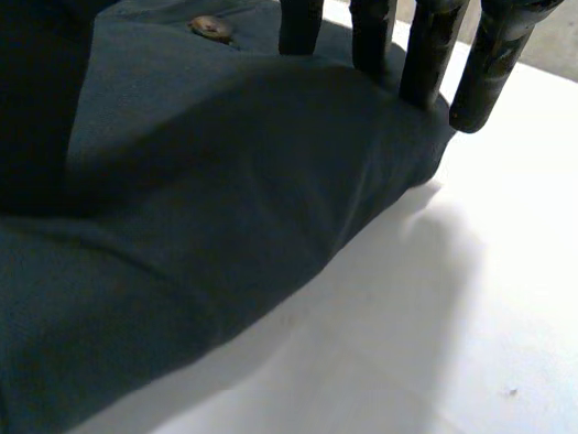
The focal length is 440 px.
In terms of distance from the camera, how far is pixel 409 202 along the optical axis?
0.318 m

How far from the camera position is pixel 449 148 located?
37.3cm

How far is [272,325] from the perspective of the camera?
0.779 ft

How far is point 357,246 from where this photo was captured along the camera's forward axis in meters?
0.283

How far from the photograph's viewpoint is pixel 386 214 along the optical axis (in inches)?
12.10

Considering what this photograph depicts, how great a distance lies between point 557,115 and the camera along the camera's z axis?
0.435 m

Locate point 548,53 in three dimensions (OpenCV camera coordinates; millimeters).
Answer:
(316, -199, 529)

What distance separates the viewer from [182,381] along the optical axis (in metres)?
0.211

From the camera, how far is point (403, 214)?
0.309 meters

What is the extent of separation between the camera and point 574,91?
477 millimetres
